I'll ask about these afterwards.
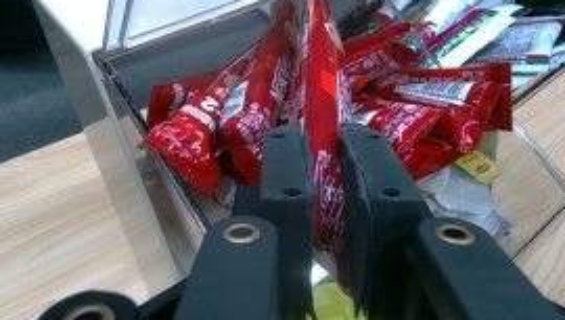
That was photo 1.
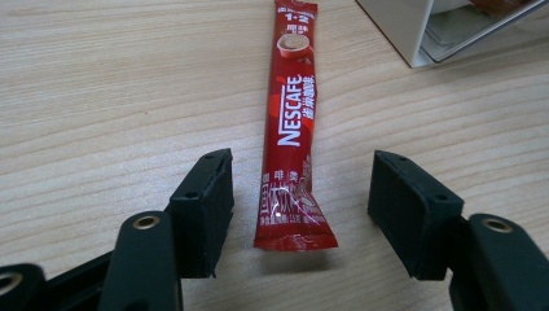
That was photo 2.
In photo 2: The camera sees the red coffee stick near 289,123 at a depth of 0.109 m.
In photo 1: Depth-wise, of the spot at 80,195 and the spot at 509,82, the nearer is the spot at 509,82.
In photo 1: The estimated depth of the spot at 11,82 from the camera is 1.546 m.
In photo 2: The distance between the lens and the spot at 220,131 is 0.124 m.
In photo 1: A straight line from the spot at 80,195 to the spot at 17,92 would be 1.328 m long.
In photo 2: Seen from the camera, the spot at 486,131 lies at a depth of 0.124 m.
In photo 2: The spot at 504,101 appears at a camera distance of 0.133 m.
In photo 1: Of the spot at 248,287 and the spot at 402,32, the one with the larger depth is the spot at 402,32.
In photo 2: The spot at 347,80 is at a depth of 0.140 m.
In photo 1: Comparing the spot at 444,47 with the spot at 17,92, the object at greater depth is the spot at 17,92.
